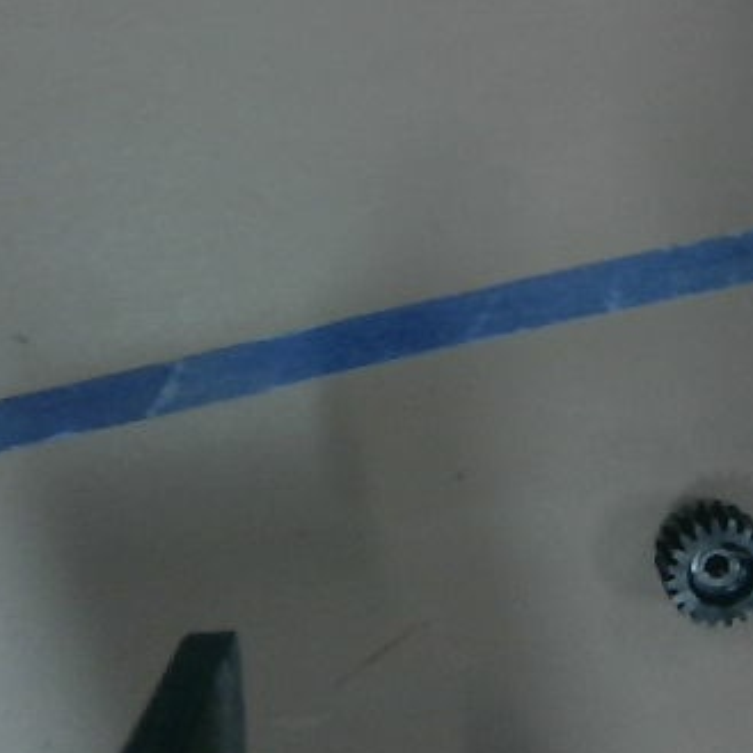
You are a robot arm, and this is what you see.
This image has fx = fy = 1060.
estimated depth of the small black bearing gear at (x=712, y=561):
8 inches
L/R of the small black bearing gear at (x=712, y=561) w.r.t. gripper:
right
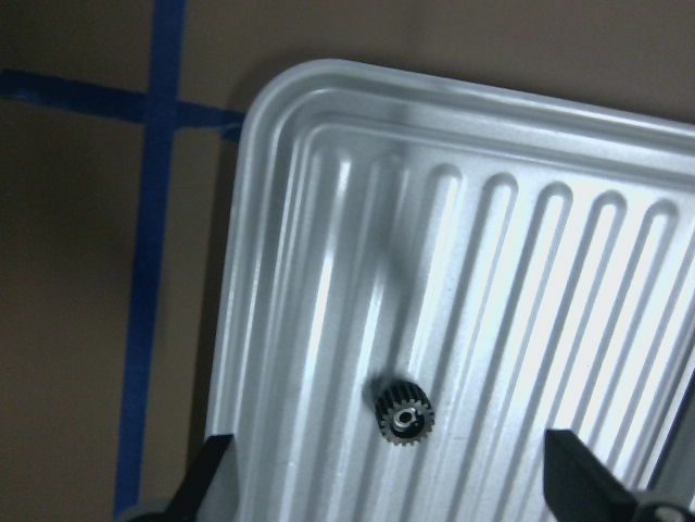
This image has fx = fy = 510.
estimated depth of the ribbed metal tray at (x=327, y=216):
7 inches
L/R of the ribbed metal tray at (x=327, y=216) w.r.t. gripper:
left
